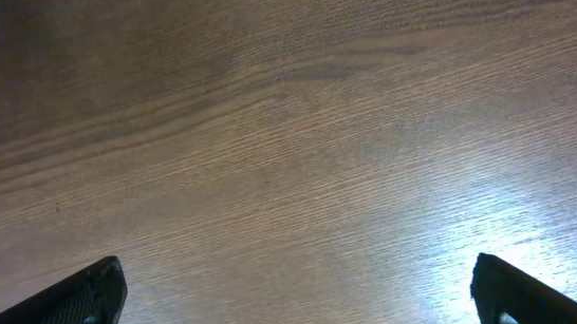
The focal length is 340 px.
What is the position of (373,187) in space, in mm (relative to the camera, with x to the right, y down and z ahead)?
(61, 18, 244)

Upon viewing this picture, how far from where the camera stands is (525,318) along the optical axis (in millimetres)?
73

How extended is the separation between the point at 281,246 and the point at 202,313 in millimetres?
82

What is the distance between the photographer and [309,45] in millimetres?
234

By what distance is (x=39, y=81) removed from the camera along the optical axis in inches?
9.74

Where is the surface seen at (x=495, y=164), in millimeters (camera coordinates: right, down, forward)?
(144, 1, 237)

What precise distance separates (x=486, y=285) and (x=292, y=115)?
173 mm

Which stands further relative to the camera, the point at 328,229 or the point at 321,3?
the point at 328,229

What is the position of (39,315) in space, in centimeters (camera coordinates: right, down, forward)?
(-4.8, 3.0, 6.7)

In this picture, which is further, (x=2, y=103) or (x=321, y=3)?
(x=2, y=103)

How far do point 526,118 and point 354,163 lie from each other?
12.1cm

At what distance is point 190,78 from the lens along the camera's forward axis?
24.1cm

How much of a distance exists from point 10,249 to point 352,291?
265 mm

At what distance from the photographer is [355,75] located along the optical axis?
0.770 ft

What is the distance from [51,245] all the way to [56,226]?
0.016m

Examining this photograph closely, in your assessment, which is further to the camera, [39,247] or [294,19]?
[39,247]

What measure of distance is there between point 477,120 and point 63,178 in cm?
30.2

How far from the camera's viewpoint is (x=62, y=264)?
26.6 centimetres

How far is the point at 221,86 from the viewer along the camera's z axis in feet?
0.790

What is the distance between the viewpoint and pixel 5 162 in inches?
10.13

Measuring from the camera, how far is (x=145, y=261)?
0.262 m
